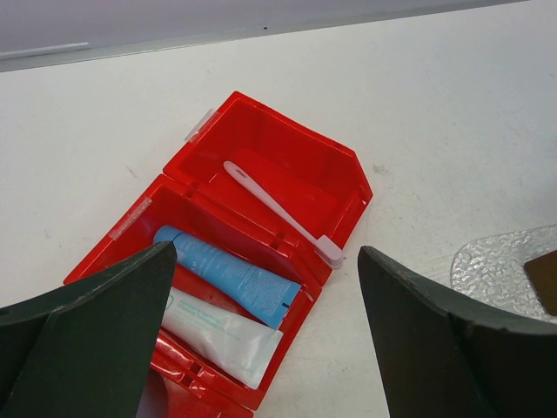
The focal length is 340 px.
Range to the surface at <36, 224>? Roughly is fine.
36 centimeters.
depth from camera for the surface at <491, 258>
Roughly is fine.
Around 38 centimeters.
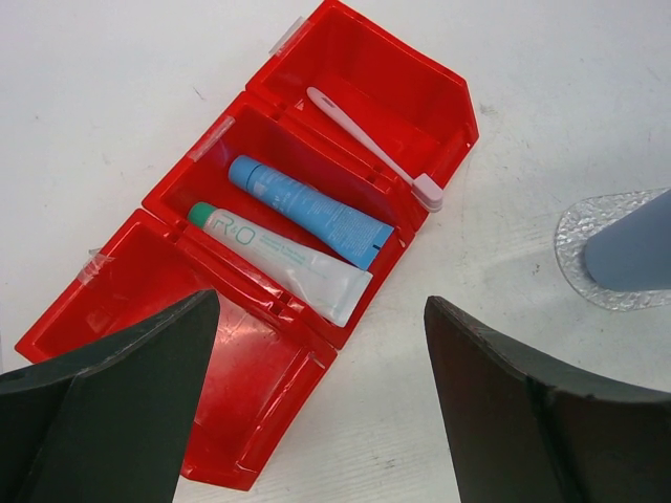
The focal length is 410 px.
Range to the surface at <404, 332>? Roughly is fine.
37 centimeters.
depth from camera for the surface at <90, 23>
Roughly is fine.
Around 41 centimeters.
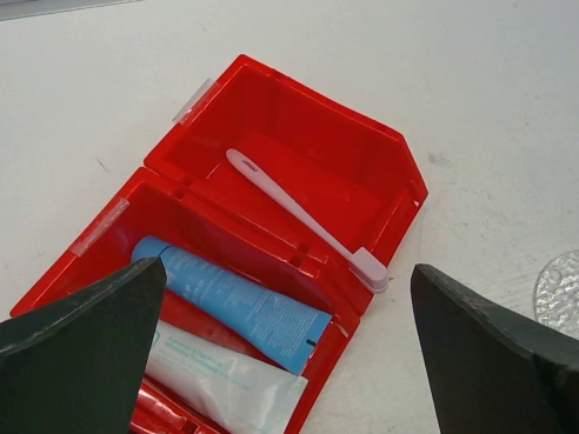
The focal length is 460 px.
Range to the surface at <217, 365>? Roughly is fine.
29 centimeters.
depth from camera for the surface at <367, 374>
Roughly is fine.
Around 34 centimeters.
